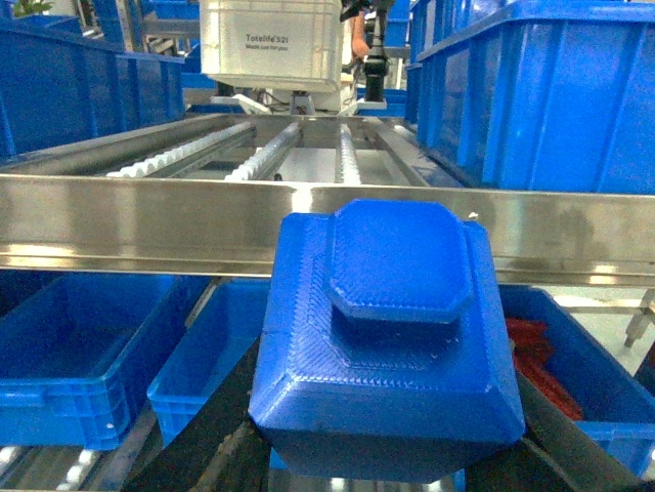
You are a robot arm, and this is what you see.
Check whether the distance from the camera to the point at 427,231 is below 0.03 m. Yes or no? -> No.
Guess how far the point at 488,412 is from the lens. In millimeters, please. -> 62 mm.
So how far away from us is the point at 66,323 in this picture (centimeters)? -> 106.7 cm.
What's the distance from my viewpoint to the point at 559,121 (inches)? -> 14.8 in.
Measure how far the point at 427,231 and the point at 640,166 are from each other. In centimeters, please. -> 42.8 cm.
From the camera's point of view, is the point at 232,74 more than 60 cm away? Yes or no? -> Yes.
